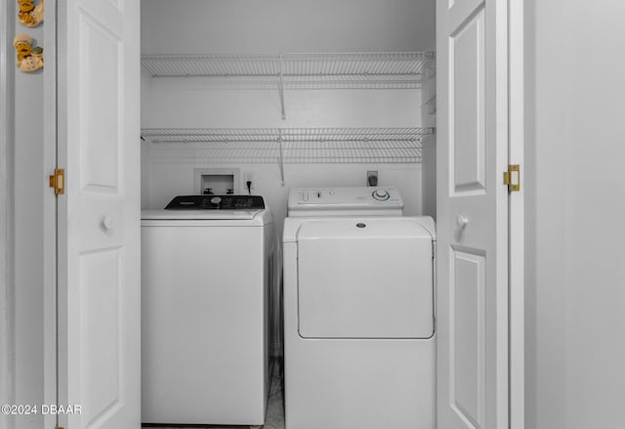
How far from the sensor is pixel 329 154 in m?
2.57

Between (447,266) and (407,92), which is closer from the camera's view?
(447,266)

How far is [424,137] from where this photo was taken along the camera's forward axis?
2.46 metres

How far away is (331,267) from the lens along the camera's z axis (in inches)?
68.5

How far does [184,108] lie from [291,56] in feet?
2.47

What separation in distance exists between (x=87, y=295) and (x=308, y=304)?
84 centimetres

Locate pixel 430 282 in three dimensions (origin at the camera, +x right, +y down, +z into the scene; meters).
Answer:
(0.50, 0.29, 1.73)

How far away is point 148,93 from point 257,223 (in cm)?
134

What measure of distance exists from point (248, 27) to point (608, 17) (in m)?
2.08

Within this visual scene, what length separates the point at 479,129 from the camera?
127 centimetres

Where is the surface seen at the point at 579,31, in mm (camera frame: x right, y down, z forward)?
(685, -468, 1037)

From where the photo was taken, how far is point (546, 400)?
1.18 m

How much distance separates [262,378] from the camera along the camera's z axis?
70.9 inches

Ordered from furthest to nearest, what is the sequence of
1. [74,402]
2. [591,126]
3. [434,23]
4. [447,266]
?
[434,23] > [447,266] > [74,402] > [591,126]

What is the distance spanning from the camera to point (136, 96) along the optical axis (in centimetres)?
163

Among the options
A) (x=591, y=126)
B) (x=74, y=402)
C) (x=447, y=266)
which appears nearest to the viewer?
(x=591, y=126)

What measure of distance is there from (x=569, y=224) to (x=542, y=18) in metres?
0.60

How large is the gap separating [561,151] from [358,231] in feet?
2.80

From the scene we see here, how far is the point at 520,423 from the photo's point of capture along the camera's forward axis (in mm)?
1148

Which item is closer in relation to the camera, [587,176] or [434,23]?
[587,176]

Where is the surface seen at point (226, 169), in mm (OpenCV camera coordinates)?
(-546, -284, 2557)

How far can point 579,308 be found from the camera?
105 cm

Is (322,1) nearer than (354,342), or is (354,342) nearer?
(354,342)
